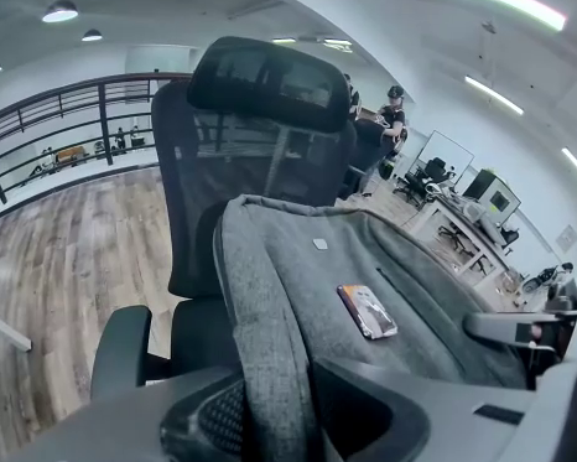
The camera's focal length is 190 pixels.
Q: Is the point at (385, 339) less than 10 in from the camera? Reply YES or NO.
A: YES
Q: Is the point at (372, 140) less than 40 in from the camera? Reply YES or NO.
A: NO
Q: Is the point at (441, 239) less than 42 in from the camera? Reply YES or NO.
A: NO
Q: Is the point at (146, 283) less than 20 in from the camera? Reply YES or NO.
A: NO
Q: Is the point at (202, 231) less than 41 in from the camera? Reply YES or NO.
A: YES
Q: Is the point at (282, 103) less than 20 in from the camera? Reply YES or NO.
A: YES
